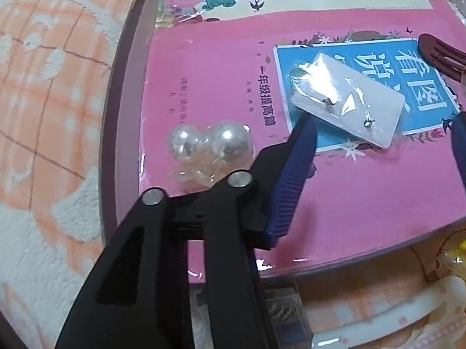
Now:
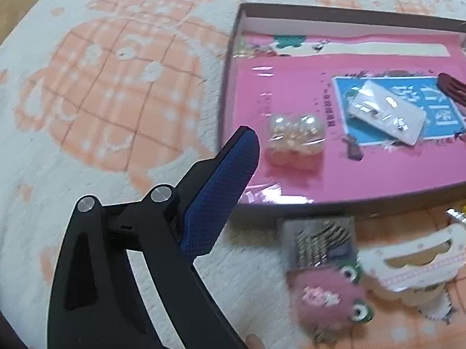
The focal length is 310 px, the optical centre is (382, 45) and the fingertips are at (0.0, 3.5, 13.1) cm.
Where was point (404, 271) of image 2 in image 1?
out of view
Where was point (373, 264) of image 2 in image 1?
out of view
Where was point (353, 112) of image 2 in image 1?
[299, 104]
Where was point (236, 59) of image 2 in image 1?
[149, 31]
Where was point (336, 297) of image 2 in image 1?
out of view
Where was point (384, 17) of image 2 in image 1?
out of view
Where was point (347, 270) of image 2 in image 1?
out of view
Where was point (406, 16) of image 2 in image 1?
out of view
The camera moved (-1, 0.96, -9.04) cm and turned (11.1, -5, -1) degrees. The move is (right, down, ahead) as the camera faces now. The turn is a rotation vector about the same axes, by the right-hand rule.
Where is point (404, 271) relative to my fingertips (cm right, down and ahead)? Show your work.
Match in image 1: out of view, so can't triangulate
Estimated depth ≈ 14.0 cm
Right of the camera ≈ 1.2 cm
Down from the camera ≈ 12.7 cm
Offset = (right, down, depth) − fingertips = (1.2, 12.7, 14.0) − (0.0, 3.5, 13.1) = (1.2, 9.2, 0.9) cm
Between the fingers? no
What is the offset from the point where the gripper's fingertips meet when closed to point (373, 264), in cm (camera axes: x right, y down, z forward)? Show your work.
Match in image 1: out of view, so can't triangulate
Estimated depth ≈ 13.9 cm
Right of the camera ≈ -0.5 cm
Down from the camera ≈ 12.0 cm
Offset = (right, down, depth) − fingertips = (-0.5, 12.0, 13.9) − (0.0, 3.5, 13.1) = (-0.5, 8.5, 0.8) cm
Between the fingers? no
